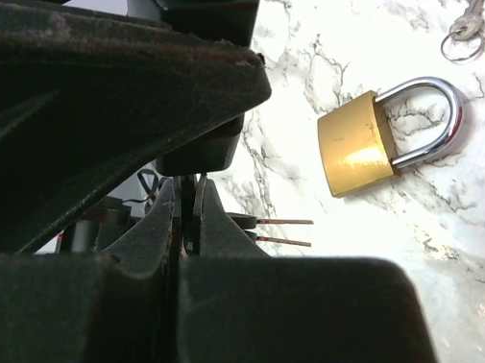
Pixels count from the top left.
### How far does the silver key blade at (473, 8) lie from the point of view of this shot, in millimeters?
235 mm

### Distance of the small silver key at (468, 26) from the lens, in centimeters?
23 cm

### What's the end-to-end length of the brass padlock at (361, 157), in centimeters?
10 cm

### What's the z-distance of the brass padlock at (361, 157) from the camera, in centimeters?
26 cm

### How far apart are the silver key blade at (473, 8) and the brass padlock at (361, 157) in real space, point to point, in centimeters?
12 cm

